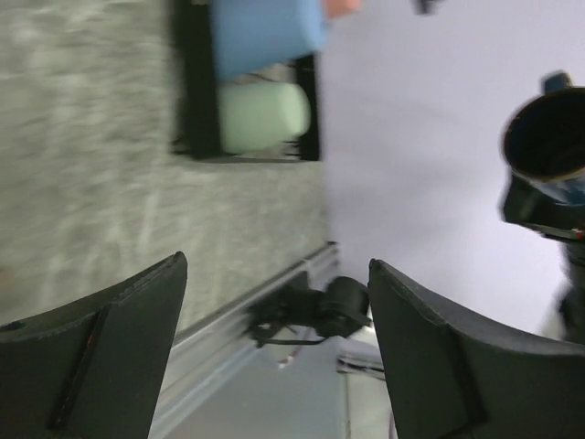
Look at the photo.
Give the depth of the surface at [29, 129] relative to the camera. [cm] Reply in plain English.
26.6 cm from the camera.
Which is nearest the camera out of the surface at [319, 163] and the surface at [340, 410]? Reply in plain English.
The surface at [319, 163] is closest.
So how far away from us is the surface at [388, 209] in this picture? [cm] Reply in plain English.
I'd say 81.0 cm.
Which of the surface at [164, 120] or the surface at [356, 182] is the shorter distance from the camera? Reply in plain English.
That would be the surface at [164, 120].
I'd like the distance from the camera to the surface at [393, 176]. [cm] Reply in plain English.
Roughly 79.2 cm from the viewpoint.
how far apart the surface at [29, 129] and the surface at [340, 410]
[cm] Reply in plain English.
Approximately 90.7 cm.
